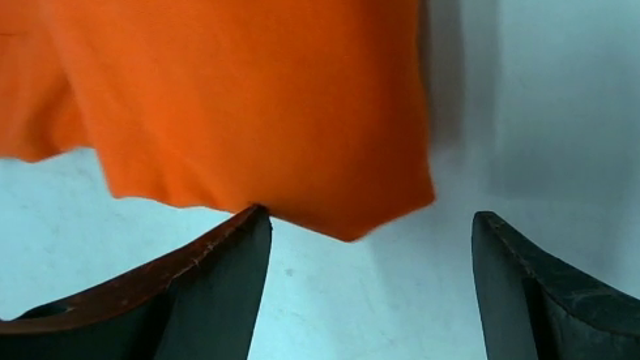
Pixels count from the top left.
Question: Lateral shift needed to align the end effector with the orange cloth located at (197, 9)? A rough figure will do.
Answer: Estimate: 4 centimetres to the left.

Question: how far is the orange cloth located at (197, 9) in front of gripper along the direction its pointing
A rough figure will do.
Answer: 2 centimetres more.

